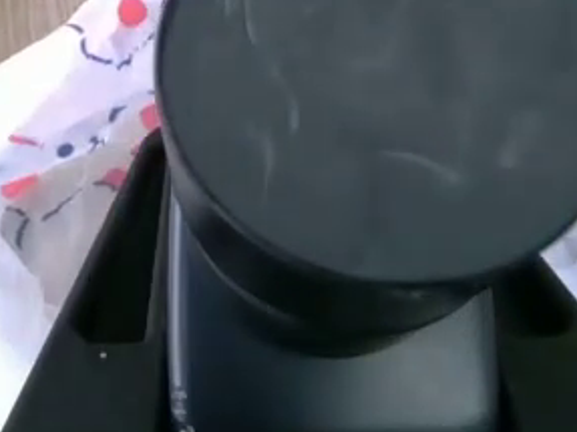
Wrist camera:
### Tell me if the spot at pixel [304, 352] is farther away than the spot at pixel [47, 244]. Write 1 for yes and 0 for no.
0

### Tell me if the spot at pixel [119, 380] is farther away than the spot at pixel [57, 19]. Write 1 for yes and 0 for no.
0

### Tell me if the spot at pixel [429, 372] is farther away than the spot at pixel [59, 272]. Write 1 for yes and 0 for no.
0

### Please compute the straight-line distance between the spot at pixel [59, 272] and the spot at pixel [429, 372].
22.8 centimeters.

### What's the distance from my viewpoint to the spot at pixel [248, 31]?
5.0 centimeters.

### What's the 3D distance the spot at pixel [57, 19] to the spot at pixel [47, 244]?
11.4 centimeters.

